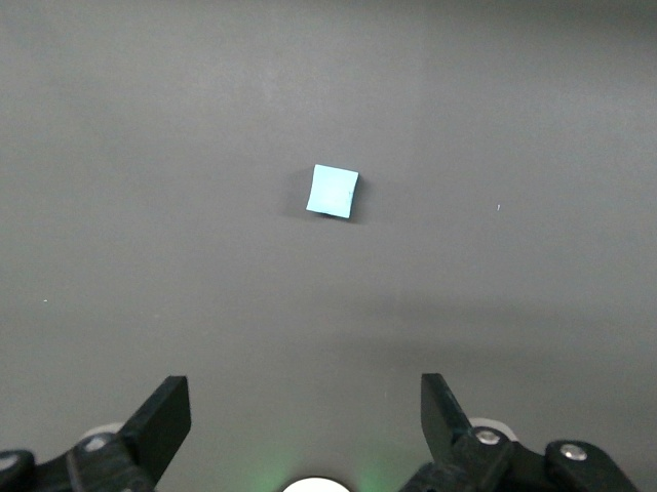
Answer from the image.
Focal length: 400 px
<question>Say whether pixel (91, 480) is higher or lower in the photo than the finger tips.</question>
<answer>Pixel (91, 480) is lower in the photo.</answer>
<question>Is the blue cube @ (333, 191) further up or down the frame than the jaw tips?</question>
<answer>The blue cube @ (333, 191) is further up in the frame.</answer>
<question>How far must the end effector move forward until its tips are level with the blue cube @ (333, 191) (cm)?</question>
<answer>Estimated 38.7 cm.</answer>
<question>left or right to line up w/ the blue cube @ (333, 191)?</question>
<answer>Right for the blue cube @ (333, 191).</answer>
